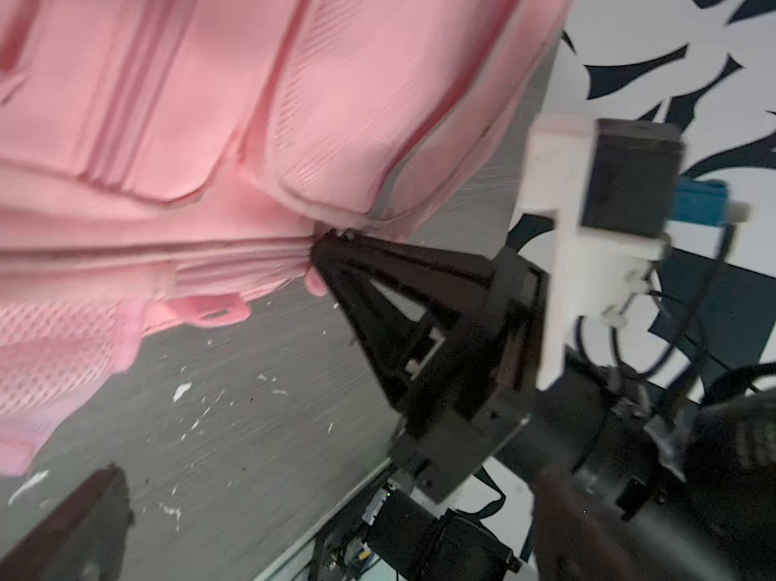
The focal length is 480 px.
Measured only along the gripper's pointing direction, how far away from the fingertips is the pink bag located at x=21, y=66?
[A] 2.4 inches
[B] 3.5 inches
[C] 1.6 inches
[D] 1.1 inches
[C]
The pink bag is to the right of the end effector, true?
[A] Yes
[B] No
[B]
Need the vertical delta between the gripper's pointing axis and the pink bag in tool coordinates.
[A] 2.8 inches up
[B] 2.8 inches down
[A]
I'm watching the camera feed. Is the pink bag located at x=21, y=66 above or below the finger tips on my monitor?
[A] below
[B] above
[B]
